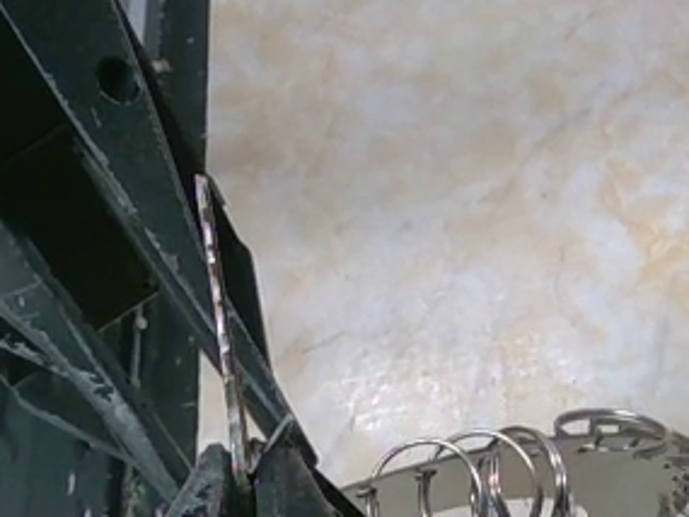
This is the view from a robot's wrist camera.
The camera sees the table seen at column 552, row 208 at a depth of 41.5 cm.
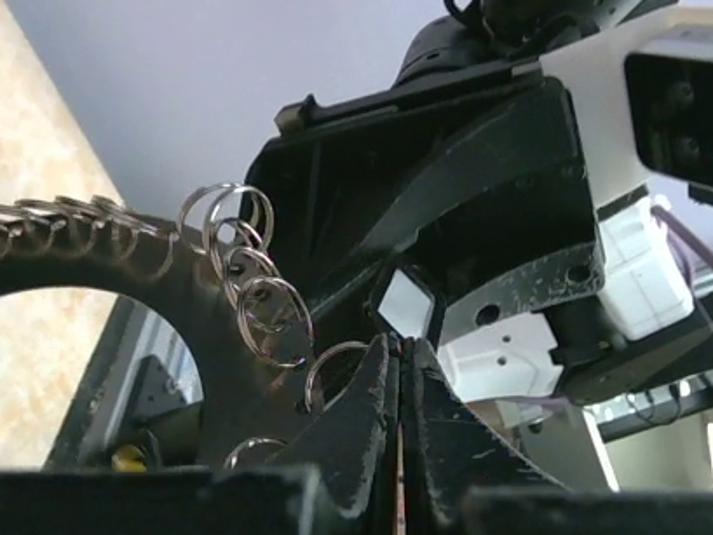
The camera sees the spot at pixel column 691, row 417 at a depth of 431.1 cm.
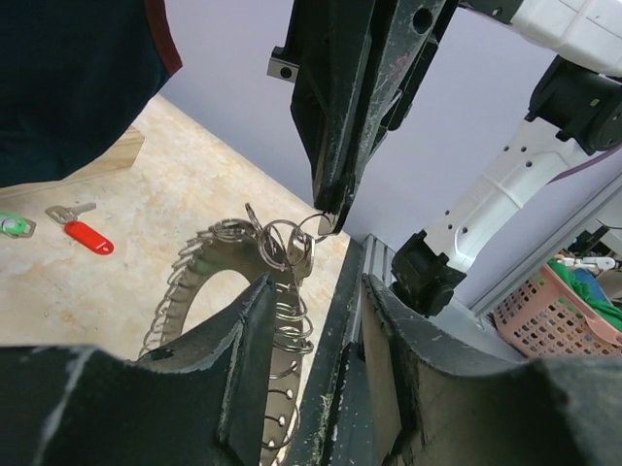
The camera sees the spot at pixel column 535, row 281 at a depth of 80.7 cm.
